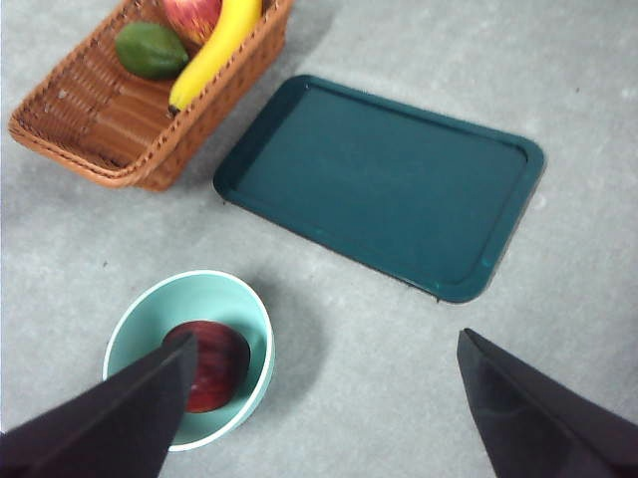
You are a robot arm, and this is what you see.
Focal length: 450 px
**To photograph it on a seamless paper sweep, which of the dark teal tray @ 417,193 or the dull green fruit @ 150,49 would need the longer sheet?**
The dark teal tray

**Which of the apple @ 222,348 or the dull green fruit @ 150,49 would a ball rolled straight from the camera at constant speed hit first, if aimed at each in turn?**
The apple

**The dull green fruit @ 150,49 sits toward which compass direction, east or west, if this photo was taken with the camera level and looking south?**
East

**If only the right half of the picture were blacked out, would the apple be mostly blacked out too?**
No

